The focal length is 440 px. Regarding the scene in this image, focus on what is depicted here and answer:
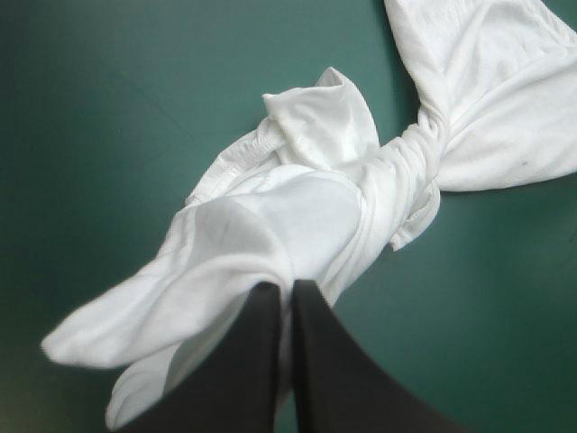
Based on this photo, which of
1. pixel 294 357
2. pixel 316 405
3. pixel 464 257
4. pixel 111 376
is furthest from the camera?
pixel 464 257

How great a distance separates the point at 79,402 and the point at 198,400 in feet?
0.943

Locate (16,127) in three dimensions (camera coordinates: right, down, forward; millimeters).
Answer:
(-199, -49, 334)

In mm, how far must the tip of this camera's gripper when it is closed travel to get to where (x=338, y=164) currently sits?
219

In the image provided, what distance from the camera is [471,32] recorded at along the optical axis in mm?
402

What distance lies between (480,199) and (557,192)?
0.266 feet

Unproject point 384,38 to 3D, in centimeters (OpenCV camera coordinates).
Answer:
(9.3, -14.6, 42.1)

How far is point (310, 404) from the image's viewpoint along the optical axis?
0.069 meters

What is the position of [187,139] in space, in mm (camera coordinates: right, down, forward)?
(-79, -44, 359)

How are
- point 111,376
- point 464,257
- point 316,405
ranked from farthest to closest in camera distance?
1. point 464,257
2. point 111,376
3. point 316,405

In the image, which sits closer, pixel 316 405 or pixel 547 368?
pixel 316 405

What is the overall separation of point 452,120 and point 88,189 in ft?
0.969

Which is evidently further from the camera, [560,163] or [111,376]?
[560,163]

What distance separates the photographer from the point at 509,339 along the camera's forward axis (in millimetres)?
376

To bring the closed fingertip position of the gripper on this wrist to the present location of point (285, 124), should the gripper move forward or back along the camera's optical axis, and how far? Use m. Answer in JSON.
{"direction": "forward", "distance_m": 0.212}

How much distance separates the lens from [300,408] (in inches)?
3.66

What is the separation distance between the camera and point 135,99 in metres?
0.358

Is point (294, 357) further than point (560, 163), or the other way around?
point (560, 163)

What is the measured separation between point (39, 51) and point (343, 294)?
1.002ft

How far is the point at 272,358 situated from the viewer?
0.087 metres

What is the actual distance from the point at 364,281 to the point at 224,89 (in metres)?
0.197

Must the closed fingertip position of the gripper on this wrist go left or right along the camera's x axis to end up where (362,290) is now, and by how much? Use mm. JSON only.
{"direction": "right", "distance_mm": 61}

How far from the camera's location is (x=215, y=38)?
0.385m

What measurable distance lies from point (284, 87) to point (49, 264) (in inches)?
9.04

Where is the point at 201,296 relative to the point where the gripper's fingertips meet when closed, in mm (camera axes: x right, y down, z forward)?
(-29, 2, 26)

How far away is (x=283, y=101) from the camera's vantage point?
0.329 metres

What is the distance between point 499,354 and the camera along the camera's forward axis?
1.217ft
